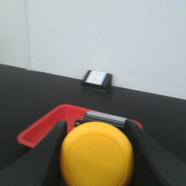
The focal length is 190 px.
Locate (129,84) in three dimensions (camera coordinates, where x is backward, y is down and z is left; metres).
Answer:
(-1.026, -0.043, -0.196)

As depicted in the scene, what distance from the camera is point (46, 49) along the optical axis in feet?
3.838

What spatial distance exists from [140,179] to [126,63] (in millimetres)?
933

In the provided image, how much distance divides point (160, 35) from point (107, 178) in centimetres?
88.6

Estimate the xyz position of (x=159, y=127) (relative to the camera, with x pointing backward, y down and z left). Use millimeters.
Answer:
(-703, 125, -243)

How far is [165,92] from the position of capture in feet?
3.150

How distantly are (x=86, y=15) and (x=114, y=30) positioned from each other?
16.9 centimetres

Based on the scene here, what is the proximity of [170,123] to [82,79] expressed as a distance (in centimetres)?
50.8

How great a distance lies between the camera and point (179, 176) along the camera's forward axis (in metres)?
0.065

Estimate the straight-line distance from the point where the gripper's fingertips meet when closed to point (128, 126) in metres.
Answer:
0.022

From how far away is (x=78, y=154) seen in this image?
9.8 centimetres

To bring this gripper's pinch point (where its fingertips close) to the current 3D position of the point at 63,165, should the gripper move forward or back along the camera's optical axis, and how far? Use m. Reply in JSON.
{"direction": "back", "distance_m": 0.021}

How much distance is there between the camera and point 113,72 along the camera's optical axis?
103.9 cm

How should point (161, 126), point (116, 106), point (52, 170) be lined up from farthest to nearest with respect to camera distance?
1. point (116, 106)
2. point (161, 126)
3. point (52, 170)

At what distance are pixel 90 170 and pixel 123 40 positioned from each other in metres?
0.918

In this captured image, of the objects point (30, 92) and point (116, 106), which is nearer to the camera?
point (116, 106)

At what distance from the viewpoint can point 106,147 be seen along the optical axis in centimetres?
9.9

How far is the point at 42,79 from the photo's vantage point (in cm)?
112.8

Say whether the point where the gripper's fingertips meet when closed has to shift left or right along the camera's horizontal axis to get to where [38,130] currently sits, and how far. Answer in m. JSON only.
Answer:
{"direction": "left", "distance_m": 0.181}

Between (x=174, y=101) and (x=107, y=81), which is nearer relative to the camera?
(x=174, y=101)

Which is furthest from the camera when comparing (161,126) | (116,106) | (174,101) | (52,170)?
(174,101)

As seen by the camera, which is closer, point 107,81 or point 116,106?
point 116,106

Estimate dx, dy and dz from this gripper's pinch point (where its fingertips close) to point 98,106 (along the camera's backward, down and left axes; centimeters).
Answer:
(-71.0, 3.3, -2.1)

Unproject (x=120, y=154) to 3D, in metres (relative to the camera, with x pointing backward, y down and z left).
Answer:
(-0.096, 0.030, -0.013)

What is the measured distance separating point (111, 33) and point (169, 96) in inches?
16.93

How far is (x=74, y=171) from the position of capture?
0.318ft

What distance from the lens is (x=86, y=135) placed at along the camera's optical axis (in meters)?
0.102
